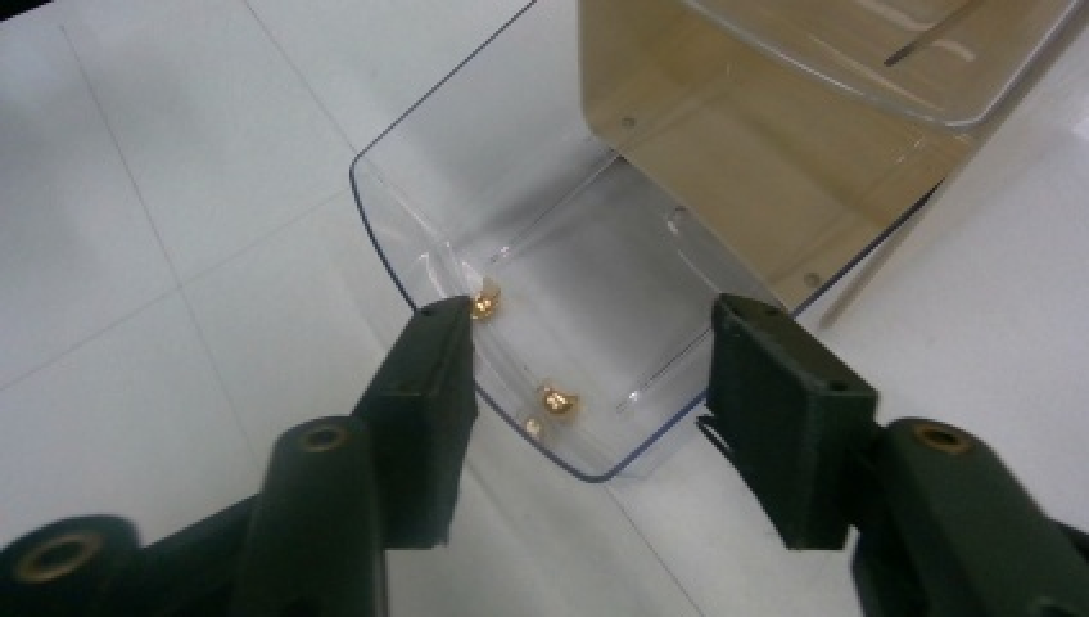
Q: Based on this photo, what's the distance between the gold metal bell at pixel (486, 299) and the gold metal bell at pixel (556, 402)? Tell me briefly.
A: About 0.048m apart.
